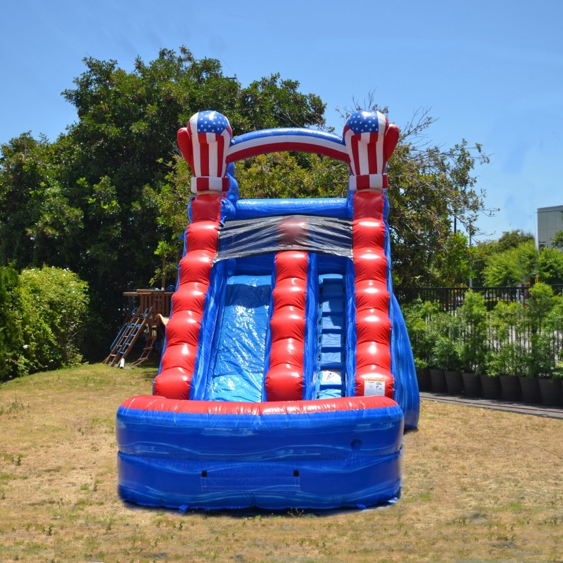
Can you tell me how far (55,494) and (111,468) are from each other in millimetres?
1035

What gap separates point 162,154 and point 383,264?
1262 cm

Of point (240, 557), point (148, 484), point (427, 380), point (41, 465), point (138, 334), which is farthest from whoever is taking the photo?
point (138, 334)

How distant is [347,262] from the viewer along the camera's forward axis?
8.80 m

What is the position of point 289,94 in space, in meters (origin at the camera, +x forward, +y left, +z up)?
(20.34, -0.22, 5.33)

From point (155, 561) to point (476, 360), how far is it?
907cm

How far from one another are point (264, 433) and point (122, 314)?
15.7 metres

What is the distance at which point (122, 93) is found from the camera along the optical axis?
19594 mm

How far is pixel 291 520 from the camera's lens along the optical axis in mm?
5824

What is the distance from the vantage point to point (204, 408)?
239 inches

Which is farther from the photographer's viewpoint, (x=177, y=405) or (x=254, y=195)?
(x=254, y=195)

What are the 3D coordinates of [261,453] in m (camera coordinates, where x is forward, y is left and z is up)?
(5.94, 0.16, -1.43)

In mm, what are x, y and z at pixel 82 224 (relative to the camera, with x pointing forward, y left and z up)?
(18641, 5197, 1493)

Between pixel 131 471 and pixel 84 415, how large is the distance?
206 inches

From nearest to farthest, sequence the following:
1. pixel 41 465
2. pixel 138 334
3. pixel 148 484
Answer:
pixel 148 484
pixel 41 465
pixel 138 334

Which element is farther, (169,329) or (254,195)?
(254,195)

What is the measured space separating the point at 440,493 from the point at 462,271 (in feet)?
42.5

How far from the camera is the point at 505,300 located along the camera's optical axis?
1316 cm

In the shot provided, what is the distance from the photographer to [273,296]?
8.30 m

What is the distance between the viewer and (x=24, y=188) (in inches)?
791

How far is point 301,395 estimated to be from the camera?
282 inches

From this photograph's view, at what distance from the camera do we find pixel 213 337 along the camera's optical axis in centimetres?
823

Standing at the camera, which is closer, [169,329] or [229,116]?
[169,329]
